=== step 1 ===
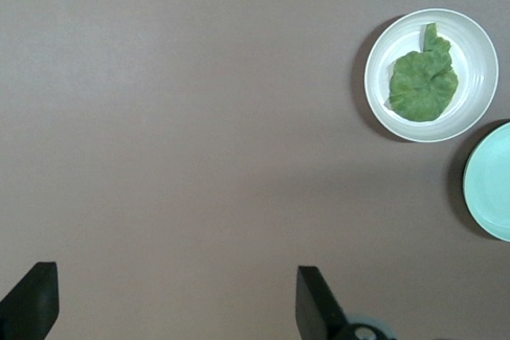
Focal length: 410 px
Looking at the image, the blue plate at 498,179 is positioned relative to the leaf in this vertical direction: down.
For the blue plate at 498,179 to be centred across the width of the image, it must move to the left.
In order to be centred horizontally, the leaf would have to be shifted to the left.
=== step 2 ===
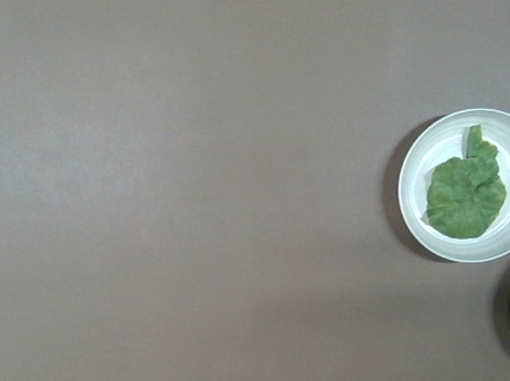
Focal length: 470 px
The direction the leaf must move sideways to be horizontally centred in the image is left.
